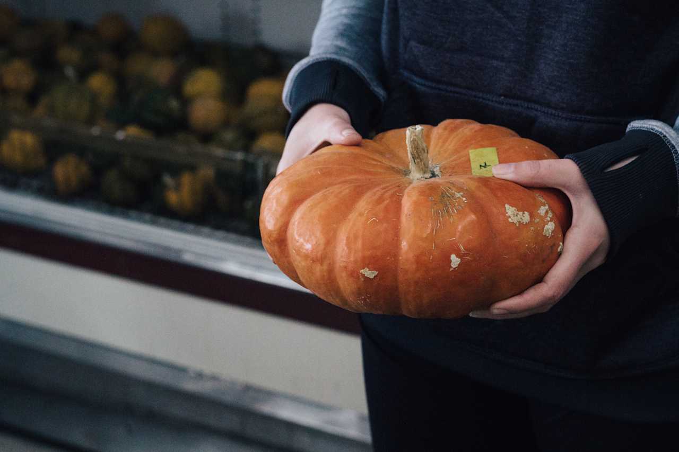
Where along the depth axis is the orange pumpkin located at (414, 222), counting from the camera?
Approximately 34 inches.
Estimate the camera's range to the point at (669, 69).
Approximately 36 inches.
What distance separates the point at (459, 43) from the camera?
Approximately 39 inches.
depth of the point at (486, 242)
Approximately 34 inches.
What is the direct line distance between the point at (663, 274) and the orange pumpkin located at (414, 222)?
Approximately 10 inches.
What's the depth to the point at (663, 274)?
Approximately 36 inches.
Please determine how far apart the point at (669, 69) and the point at (459, 43) are.
Approximately 8 inches.
